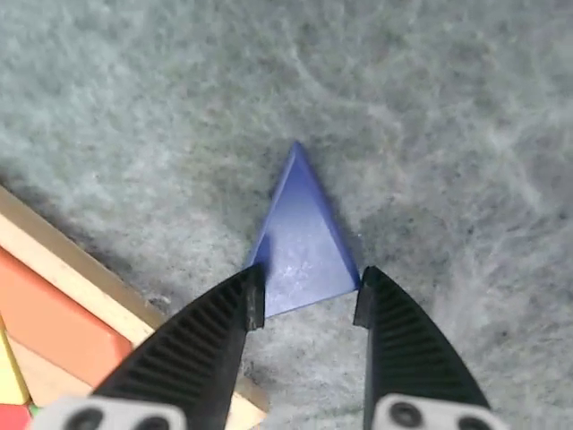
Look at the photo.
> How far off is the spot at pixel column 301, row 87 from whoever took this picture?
~4.1 inches
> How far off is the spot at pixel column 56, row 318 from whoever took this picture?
~5.0 inches
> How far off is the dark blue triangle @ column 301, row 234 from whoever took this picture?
~4.5 inches
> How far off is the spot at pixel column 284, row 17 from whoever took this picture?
~3.8 inches
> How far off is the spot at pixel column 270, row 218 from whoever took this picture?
~4.5 inches
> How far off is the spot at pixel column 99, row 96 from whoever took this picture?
~4.2 inches
